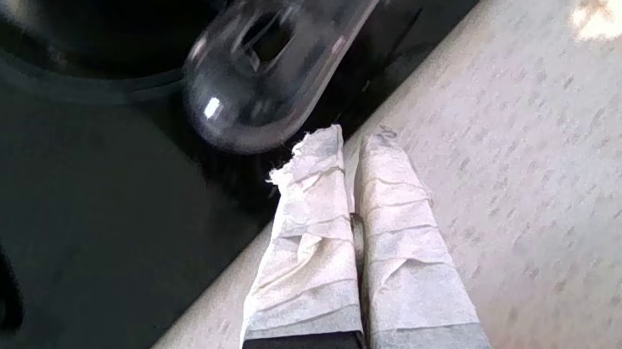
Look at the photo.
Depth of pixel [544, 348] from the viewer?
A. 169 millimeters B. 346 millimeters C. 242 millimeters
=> C
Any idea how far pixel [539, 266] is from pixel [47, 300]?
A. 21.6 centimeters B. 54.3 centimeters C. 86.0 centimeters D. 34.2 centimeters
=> A
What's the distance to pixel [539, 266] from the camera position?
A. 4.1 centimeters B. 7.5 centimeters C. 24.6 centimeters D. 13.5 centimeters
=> C
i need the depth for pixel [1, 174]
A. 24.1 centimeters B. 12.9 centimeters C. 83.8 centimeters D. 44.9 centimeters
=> A
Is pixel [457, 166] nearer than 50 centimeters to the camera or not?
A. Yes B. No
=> A
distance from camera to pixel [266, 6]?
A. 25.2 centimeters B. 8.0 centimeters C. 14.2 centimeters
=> C
